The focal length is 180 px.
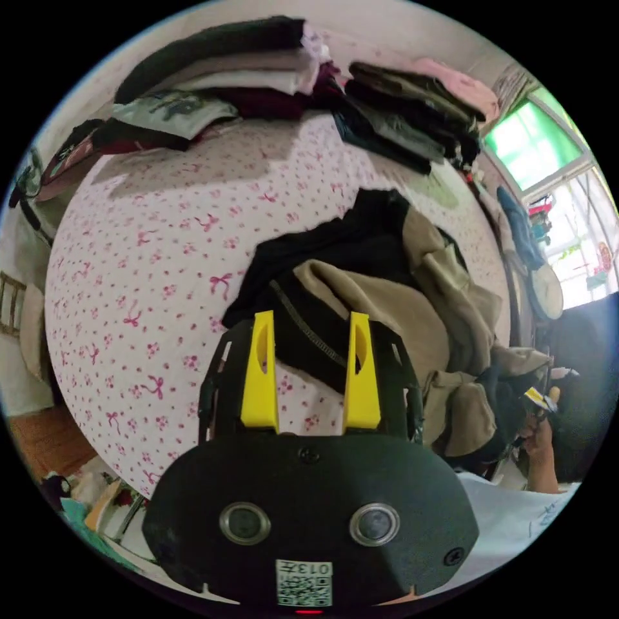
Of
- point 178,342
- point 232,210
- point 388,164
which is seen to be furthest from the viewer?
point 388,164

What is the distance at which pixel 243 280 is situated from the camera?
200 millimetres

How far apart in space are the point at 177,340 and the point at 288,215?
21.5 cm

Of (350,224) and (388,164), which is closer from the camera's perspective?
(350,224)

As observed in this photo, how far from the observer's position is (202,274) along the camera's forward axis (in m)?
0.19

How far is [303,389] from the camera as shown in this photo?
19.2cm

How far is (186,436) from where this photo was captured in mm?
148

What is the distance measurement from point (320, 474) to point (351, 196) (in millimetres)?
346

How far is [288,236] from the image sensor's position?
0.698ft

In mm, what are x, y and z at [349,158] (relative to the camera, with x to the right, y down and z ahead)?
(78, -329, 297)

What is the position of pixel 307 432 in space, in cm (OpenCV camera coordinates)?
(-0.7, 13.8, 18.5)

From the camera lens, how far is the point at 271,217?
0.738 ft

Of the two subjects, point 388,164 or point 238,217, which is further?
point 388,164

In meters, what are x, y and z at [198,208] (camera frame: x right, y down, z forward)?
(-0.159, -0.147, 0.198)

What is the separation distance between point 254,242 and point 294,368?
0.528 ft

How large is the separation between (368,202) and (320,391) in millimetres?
284

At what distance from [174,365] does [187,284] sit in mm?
93

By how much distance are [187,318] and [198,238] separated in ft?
0.34

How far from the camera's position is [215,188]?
209mm

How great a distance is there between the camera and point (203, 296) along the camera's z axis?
18.4cm

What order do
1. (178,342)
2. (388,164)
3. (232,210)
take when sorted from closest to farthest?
(178,342) < (232,210) < (388,164)

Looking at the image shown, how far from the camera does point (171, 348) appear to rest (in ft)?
0.54
